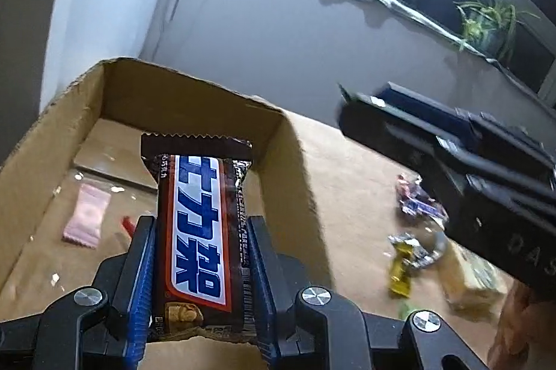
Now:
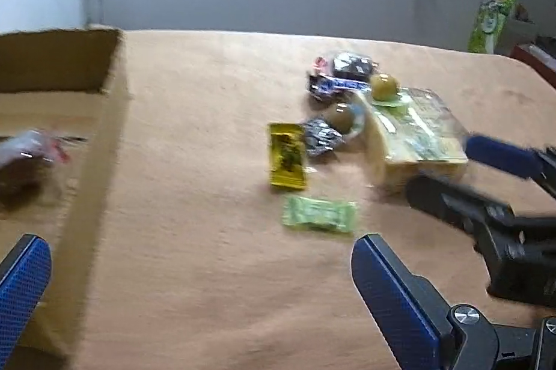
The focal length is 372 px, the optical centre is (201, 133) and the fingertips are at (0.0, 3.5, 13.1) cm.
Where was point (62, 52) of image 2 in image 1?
[204, 103]
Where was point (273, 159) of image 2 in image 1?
[395, 270]
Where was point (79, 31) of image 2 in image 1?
[227, 92]
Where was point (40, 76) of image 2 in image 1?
[167, 117]
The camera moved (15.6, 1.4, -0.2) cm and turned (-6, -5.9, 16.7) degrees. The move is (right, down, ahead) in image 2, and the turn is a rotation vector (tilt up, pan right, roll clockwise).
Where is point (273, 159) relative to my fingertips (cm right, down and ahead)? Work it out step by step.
Match in image 1: (395, 270)
Lens distortion: too large to triangulate
Depth by eye ≈ 24.9 cm
Right of the camera = (x - centre x) · depth / focal length = (273 - 201) · 24.9 / 372 = 4.8 cm
Down from the camera = (y - centre y) · depth / focal length = (159 - 133) · 24.9 / 372 = 1.7 cm
Offset = (right, down, depth) - fingertips = (4.8, 1.7, 24.9) - (0.0, 3.5, 13.1) = (4.8, -1.8, 11.8) cm
Between the fingers? no
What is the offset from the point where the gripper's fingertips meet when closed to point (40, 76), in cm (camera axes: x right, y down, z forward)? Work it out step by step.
Match in image 1: (167, 117)
Lens distortion: too large to triangulate
Depth by eye ≈ 32.6 cm
Right of the camera ≈ -15.3 cm
Down from the camera ≈ -5.4 cm
Offset = (right, down, depth) - fingertips = (-15.3, -5.4, 32.6) - (0.0, 3.5, 13.1) = (-15.3, -8.9, 19.5) cm
Between the fingers? no
